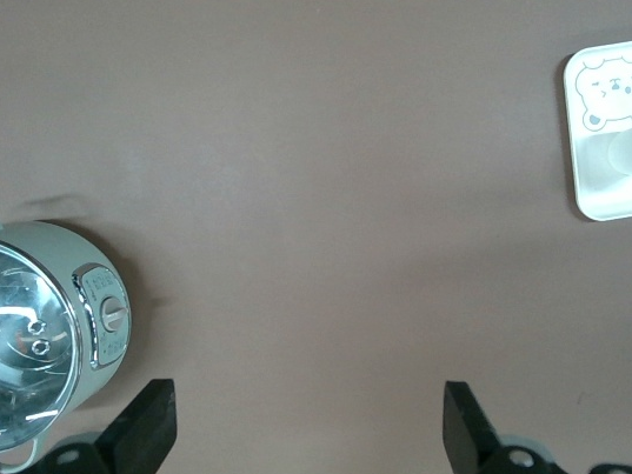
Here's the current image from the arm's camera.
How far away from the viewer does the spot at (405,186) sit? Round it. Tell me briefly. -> The depth is 0.59 m.
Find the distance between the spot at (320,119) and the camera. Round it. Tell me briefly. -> That's 0.59 m.
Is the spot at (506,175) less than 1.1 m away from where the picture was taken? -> yep
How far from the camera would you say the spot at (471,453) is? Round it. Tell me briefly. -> Roughly 0.11 m.
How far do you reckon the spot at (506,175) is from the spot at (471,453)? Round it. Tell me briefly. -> I get 0.53 m.
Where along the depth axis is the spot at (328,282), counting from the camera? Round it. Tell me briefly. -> It's roughly 0.61 m from the lens.
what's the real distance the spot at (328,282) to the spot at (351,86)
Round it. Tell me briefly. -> About 0.26 m apart.
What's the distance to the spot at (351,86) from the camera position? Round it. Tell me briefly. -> Depth: 0.58 m.
